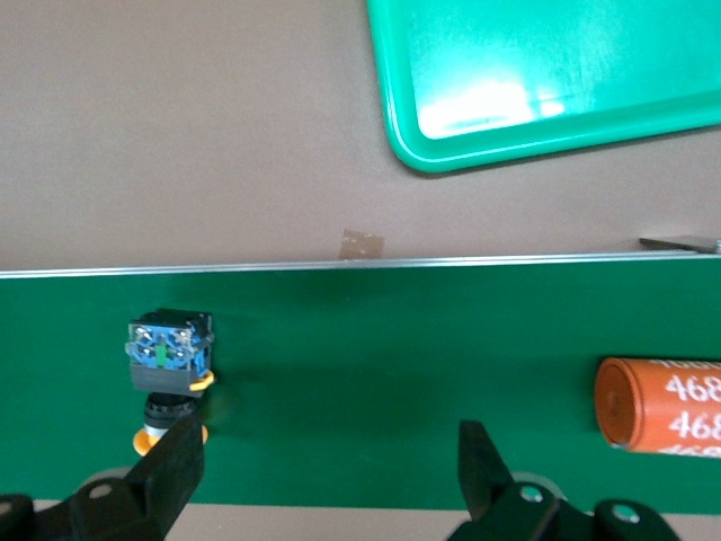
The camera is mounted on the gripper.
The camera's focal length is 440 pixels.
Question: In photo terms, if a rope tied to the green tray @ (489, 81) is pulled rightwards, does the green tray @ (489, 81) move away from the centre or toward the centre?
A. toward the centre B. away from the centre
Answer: B.

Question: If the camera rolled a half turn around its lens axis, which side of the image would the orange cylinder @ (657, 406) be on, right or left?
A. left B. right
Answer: A.

